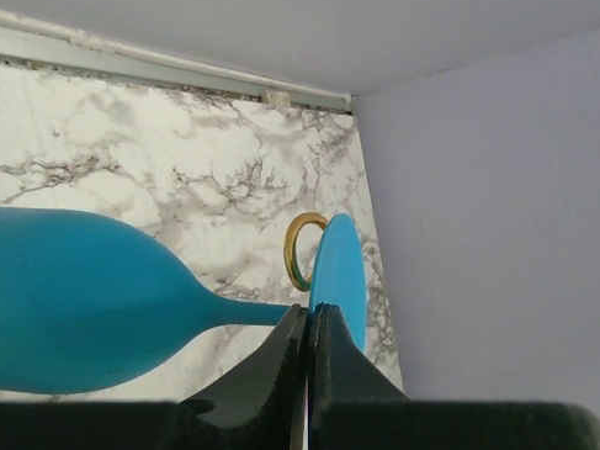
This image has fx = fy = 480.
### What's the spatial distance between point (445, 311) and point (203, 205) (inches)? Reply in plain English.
Measured point to point, point (445, 311) and point (203, 205) are 21.4 inches apart.

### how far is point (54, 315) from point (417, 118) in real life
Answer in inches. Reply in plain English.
The distance of point (417, 118) from point (54, 315) is about 31.7 inches.

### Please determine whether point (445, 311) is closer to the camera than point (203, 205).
No

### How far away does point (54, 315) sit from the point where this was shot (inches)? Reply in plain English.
Point (54, 315) sits 4.9 inches from the camera.

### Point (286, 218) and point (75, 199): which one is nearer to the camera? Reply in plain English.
Comparing how far point (286, 218) and point (75, 199) are from the camera, the nearer is point (75, 199).

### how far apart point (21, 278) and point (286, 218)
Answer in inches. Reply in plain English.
The real-world distance between point (21, 278) and point (286, 218) is approximately 20.2 inches.

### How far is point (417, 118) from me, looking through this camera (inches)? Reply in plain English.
From the viewpoint of this photo, point (417, 118) is 33.6 inches away.

